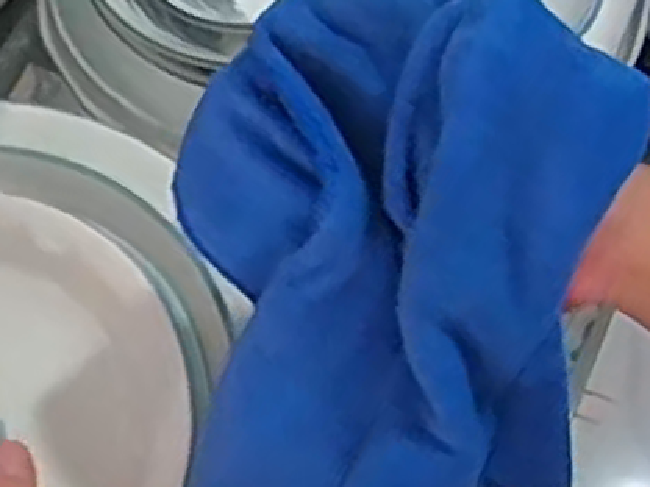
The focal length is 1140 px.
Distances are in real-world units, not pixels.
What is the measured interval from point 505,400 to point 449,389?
44 mm

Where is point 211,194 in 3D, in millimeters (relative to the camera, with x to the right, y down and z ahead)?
(-42, -18, 432)

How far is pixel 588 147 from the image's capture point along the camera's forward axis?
1.184 ft

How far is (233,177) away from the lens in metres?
0.42

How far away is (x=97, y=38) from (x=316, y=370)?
32.1 centimetres

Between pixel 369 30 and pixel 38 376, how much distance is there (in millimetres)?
275

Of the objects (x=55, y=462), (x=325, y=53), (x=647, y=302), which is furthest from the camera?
(x=55, y=462)

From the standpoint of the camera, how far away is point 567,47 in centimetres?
35.7

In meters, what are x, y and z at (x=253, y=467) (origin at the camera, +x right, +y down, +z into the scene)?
(-0.028, 0.090, 0.454)

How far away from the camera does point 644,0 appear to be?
1.09m

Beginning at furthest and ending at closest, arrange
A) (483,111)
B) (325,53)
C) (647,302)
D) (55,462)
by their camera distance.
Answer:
(55,462) → (647,302) → (325,53) → (483,111)

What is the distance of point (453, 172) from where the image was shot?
36.8cm

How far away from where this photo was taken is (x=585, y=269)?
430 millimetres

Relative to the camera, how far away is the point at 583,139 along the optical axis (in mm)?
359

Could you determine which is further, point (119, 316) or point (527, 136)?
point (119, 316)

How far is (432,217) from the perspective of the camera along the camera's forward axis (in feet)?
1.24

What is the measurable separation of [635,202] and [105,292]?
0.27 meters

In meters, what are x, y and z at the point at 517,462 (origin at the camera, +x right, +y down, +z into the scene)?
(0.081, 0.092, 0.471)

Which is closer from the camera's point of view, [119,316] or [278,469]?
[278,469]

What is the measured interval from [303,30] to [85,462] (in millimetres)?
261

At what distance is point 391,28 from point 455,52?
4.3cm

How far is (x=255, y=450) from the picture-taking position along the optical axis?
0.45 meters

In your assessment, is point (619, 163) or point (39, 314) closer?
point (619, 163)
